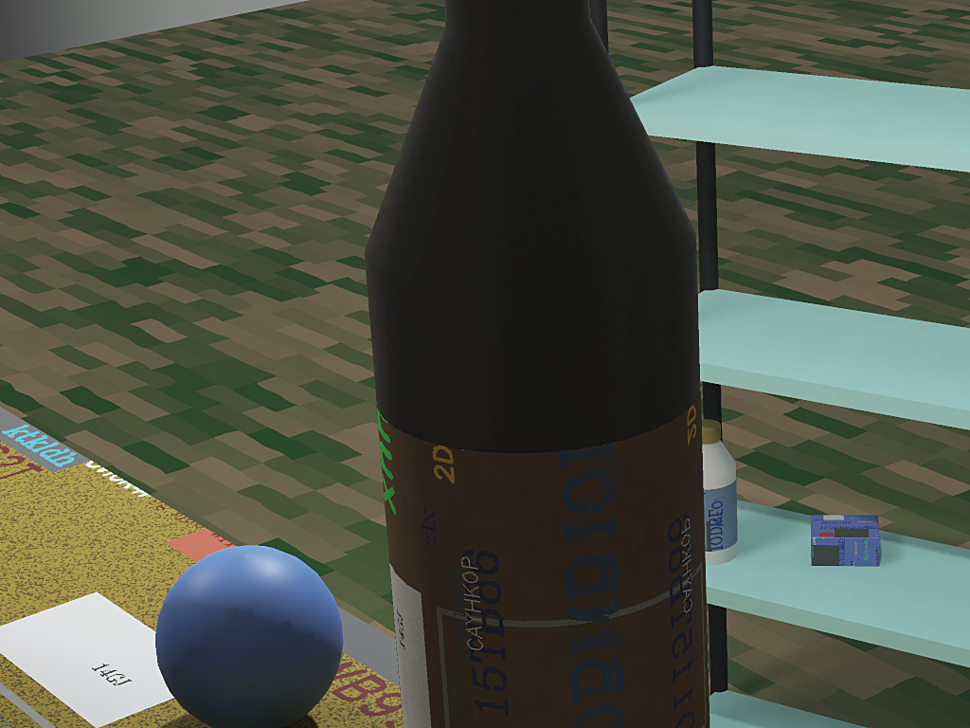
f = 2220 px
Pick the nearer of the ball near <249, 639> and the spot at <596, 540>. spot at <596, 540>
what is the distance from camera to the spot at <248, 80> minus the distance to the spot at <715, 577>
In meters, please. 3.152
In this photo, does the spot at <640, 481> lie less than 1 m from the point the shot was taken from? Yes.
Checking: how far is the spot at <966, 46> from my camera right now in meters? 5.147
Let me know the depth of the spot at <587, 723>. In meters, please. 0.508
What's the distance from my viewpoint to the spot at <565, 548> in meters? 0.492
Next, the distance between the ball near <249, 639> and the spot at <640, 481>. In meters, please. 0.191
